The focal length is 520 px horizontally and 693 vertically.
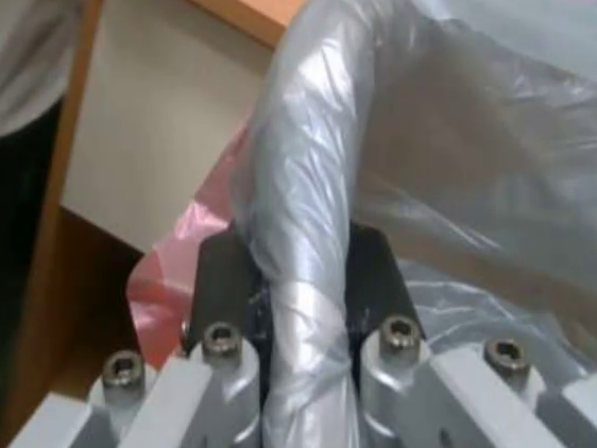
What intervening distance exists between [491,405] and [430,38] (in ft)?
0.312

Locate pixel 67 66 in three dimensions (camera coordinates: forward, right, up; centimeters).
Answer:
(45.4, -21.4, 10.9)

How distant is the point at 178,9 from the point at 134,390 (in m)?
0.276

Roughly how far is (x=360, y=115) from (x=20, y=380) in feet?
1.402

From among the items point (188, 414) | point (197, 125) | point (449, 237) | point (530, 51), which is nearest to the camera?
point (188, 414)

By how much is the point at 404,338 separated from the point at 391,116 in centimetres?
7.7

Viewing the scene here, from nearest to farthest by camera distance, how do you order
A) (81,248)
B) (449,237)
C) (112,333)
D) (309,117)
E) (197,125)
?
(309,117), (449,237), (197,125), (81,248), (112,333)

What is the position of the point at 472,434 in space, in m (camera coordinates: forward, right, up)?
(0.083, 0.026, -0.024)

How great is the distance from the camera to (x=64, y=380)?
555 mm

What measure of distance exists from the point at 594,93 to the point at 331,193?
9.7 cm

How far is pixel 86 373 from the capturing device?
0.575 metres

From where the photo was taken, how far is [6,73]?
36.9cm

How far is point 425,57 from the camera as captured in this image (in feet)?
0.520

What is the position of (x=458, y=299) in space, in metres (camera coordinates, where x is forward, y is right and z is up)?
(0.193, 0.056, -0.020)

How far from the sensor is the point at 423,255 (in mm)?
192

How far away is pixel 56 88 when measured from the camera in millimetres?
441

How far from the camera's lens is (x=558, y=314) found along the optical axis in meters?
0.199

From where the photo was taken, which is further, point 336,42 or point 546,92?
point 546,92

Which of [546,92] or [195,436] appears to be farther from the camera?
[546,92]

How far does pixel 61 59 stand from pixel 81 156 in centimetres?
12.1

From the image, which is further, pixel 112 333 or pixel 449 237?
pixel 112 333

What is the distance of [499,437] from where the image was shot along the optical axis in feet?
0.258

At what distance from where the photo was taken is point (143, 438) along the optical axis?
3.07 inches
